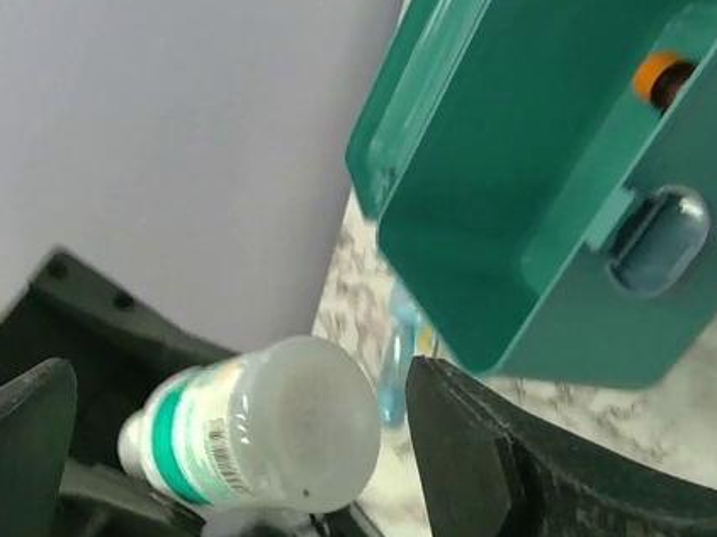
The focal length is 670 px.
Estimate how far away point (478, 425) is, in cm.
10.1
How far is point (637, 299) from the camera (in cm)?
32.6
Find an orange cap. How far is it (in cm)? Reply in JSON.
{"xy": [660, 62], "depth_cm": 37.1}
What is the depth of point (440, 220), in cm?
46.5
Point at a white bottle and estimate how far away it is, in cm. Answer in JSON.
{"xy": [274, 427], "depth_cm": 16.3}
